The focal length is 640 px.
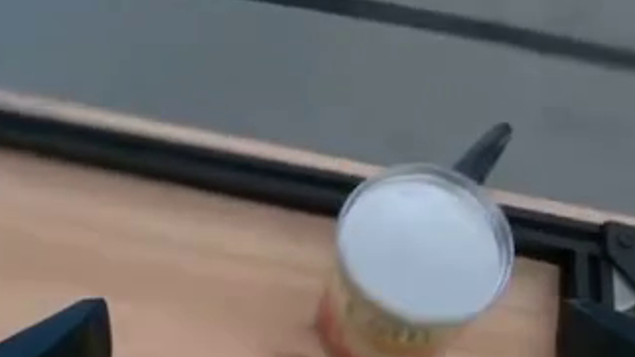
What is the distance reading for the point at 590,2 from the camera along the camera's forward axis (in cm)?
175.9

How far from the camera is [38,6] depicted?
1.47 metres

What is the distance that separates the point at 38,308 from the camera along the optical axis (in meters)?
0.33

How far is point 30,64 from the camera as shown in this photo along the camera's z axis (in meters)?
1.36

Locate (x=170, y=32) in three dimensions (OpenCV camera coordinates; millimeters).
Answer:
(-360, -354, 1561)

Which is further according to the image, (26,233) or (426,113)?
(426,113)

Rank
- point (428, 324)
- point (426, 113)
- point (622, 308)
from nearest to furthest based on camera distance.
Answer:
1. point (428, 324)
2. point (622, 308)
3. point (426, 113)

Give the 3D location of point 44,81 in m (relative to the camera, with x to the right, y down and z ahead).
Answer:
(-0.585, -0.206, 1.346)

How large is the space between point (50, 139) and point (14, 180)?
33 millimetres

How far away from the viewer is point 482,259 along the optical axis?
0.26 meters

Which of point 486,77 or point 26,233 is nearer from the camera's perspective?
point 26,233

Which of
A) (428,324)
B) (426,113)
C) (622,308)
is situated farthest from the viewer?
(426,113)

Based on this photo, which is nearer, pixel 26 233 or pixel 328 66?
pixel 26 233

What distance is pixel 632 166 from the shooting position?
1.49 m

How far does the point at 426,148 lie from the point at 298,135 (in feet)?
0.94

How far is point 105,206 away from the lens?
36.6 cm

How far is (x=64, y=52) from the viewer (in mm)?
1414

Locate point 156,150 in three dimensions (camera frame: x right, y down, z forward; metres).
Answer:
(-0.095, -0.016, 0.373)

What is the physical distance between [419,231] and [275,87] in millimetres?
1256

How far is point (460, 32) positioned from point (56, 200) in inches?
56.23

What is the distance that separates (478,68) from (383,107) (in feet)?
0.90

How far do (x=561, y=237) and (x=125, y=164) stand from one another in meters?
0.26

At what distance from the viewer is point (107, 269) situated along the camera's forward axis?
13.63 inches
